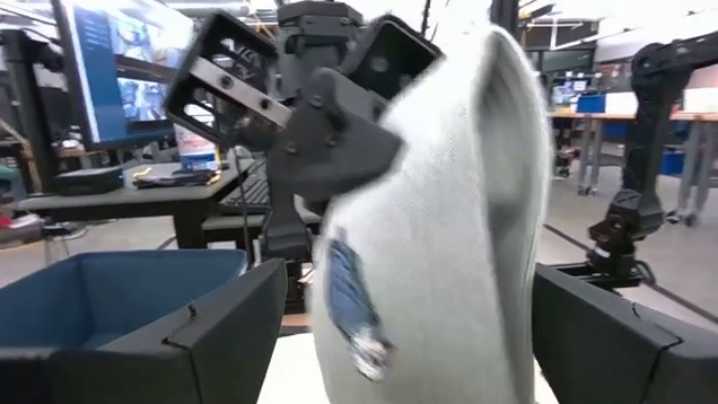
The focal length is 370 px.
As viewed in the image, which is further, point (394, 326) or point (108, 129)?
point (108, 129)

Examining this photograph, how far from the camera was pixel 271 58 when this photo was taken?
0.188m

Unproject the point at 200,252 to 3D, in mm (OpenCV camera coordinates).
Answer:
(-234, 74, 539)

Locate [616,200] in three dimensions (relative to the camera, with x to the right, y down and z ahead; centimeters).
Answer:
(46.2, -0.3, 64.6)

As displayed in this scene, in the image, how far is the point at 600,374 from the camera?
0.229 ft

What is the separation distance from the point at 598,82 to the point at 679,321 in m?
5.927

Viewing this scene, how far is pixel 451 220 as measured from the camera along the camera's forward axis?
0.301 feet

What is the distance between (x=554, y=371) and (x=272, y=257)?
1.757 ft

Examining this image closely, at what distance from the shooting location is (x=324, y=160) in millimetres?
150

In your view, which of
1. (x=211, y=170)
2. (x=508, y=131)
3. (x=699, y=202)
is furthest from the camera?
(x=699, y=202)

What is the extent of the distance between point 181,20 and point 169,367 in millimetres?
1447

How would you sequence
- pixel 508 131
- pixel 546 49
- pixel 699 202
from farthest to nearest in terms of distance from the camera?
pixel 546 49 > pixel 699 202 > pixel 508 131

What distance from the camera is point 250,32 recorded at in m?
0.176

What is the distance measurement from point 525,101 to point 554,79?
5.768m

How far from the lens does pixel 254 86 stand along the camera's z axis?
7.30 inches

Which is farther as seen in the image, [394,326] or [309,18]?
[309,18]

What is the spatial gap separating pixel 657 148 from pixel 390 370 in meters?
0.696

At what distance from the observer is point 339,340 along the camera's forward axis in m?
0.119

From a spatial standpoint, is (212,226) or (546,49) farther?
(546,49)

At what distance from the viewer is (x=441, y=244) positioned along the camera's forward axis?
0.306ft

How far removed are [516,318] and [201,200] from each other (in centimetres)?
91.0

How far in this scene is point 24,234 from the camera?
346.0 cm

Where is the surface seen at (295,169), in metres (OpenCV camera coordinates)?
(-0.029, -0.014, 0.164)
